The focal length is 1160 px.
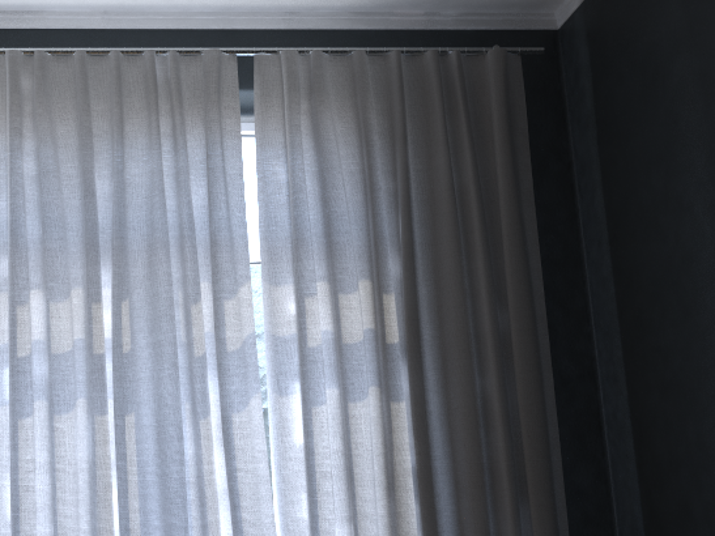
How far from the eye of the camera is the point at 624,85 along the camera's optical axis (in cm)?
388

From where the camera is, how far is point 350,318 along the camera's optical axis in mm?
3709

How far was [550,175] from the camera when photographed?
166 inches

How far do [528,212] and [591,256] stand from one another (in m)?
0.31

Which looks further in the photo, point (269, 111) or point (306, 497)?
point (269, 111)

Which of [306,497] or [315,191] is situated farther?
[315,191]

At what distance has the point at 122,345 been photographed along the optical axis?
3.52m

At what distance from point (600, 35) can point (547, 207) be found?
0.60 meters

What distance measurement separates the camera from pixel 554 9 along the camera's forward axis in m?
4.34

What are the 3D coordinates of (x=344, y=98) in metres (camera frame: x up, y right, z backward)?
(0.57, -0.05, -3.94)

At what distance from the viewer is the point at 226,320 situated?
142 inches

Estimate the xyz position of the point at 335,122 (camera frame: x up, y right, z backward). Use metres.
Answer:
(0.48, -0.08, -3.90)

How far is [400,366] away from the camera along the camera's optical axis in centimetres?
371

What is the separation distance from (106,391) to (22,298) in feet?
1.27

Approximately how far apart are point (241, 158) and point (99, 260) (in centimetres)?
59

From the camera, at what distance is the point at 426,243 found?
12.7ft

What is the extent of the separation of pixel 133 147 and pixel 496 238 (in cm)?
124

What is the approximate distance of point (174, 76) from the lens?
377cm

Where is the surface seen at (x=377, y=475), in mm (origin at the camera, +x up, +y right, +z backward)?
(-653, 61, -3649)

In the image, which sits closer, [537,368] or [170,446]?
[170,446]

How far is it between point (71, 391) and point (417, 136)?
1.44 meters
